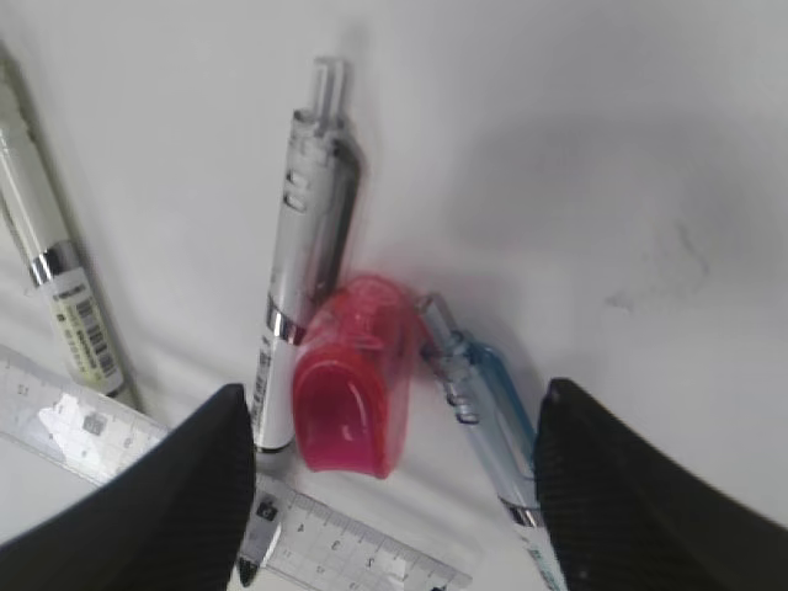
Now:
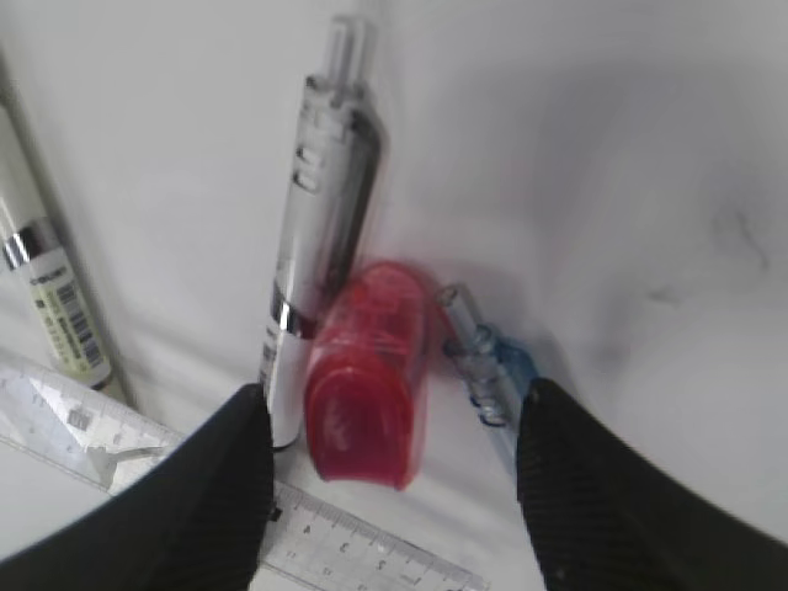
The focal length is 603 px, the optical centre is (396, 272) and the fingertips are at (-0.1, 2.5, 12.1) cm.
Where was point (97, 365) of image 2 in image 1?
[111, 374]
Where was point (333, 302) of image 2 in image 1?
[319, 308]
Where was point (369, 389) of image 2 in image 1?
[349, 381]
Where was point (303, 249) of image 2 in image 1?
[293, 262]
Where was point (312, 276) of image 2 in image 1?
[301, 287]
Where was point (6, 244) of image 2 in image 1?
[32, 264]
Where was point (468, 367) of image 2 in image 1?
[443, 368]
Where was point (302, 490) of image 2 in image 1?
[296, 490]
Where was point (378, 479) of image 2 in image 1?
[359, 468]
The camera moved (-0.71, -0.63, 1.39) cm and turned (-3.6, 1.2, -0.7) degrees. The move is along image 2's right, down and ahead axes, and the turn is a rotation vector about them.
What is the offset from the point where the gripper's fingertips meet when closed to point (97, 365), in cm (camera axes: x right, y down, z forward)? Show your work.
In image 1: (111, 374)
Lens distortion: small
Without the rotation = (111, 374) rotated by (3.6, -1.2, 0.7) degrees = (97, 333)
Shift in y = 333 - 365 = -32 px
Pixels from centre = 333 - 272 = 61 px
Depth = (focal length * move down - pixels from centre * move ahead) / shift = (603 * (-0.63) - 61 * 1.39) / (-32) = (-379.89 - 84.79) / (-32) = -464.68 / (-32) = 14.5 cm
Right of the camera = (x - centre x) * depth / focal length = (97 - 396) * 14.5 / 603 = -7.2 cm
Down from the camera = (y - centre y) * depth / focal length = (365 - 272) * 14.5 / 603 = 2.2 cm
Offset = (right, down, depth) - fingertips = (-7.2, 2.2, 14.5) - (-0.1, 2.5, 12.1) = (-7.1, -0.3, 2.4) cm
Between the fingers? no
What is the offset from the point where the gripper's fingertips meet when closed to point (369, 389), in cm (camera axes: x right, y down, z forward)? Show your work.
In image 1: (349, 381)
Lens distortion: small
Without the rotation = (349, 381) rotated by (3.6, -1.2, 0.7) degrees = (336, 342)
Shift in y = 342 - 389 = -47 px
Pixels from centre = 342 - 272 = 70 px
Depth = (focal length * move down - pixels from centre * move ahead) / shift = (603 * (-0.63) - 70 * 1.39) / (-47) = (-379.89 - 97.3) / (-47) = -477.19 / (-47) = 10.2 cm
Right of the camera = (x - centre x) * depth / focal length = (369 - 396) * 10.2 / 603 = -0.5 cm
Down from the camera = (y - centre y) * depth / focal length = (389 - 272) * 10.2 / 603 = 2.0 cm
Offset = (right, down, depth) - fingertips = (-0.5, 2.0, 10.2) - (-0.1, 2.5, 12.1) = (-0.4, -0.5, -1.9) cm
Between the fingers? maybe
